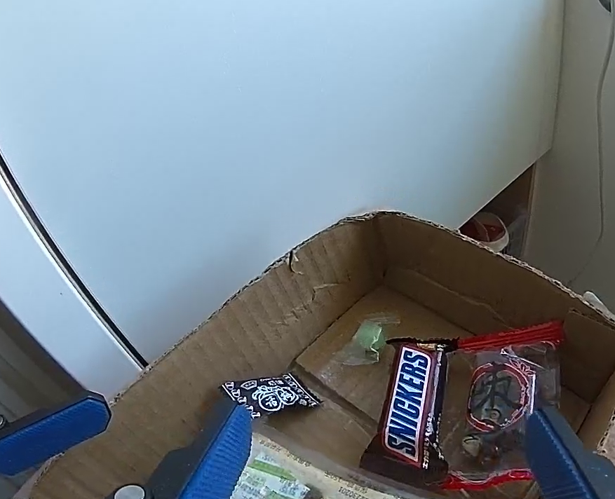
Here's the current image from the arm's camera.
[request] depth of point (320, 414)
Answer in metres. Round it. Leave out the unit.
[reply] 0.22
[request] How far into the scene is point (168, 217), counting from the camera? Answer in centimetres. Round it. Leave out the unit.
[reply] 26
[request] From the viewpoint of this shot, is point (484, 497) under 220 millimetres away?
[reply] yes
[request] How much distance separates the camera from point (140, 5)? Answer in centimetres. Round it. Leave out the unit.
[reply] 19
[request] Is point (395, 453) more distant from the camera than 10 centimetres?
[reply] yes
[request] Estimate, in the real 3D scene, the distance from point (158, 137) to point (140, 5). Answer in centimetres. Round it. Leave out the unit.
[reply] 8
